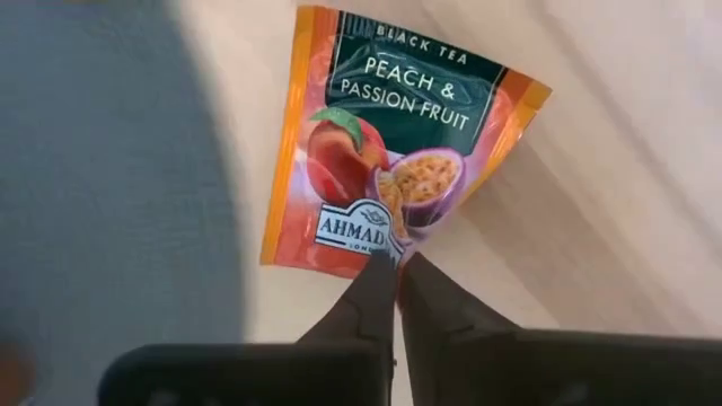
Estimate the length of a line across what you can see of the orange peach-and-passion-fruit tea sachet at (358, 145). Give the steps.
True size ≈ 6.0 cm
Opposite edges: (282, 133), (495, 168)
Size in the image = √((495 - 282)² + (168 - 133)²) = 216 px
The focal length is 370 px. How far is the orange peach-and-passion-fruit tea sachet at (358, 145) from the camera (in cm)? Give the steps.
Depth = focal length · true size / size in the image = 370 · 6.0 / 216 = 10.3 cm
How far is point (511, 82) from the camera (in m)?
0.09
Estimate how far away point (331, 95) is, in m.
0.10
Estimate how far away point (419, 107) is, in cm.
9.7
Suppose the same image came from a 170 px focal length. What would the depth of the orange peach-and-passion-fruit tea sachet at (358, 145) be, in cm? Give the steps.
Depth = focal length · true size / size in the image = 170 · 6.0 / 216 = 4.7 cm
